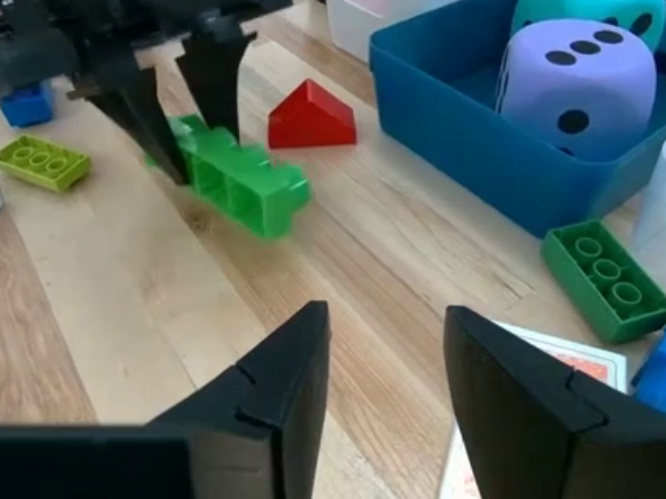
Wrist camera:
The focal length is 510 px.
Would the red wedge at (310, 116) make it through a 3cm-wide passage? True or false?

false

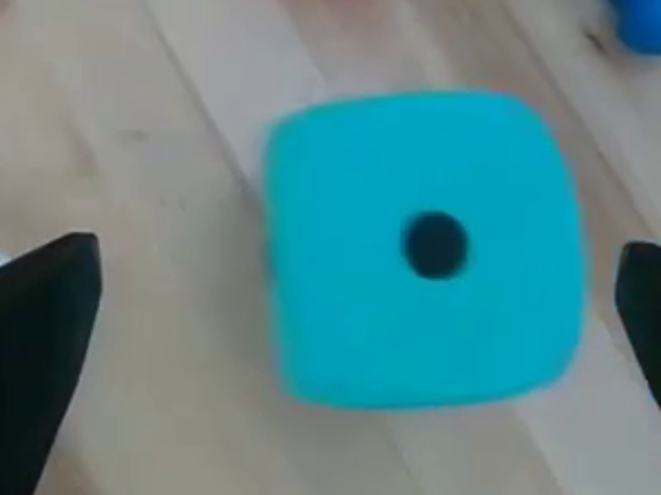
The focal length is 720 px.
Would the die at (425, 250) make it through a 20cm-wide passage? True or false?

true

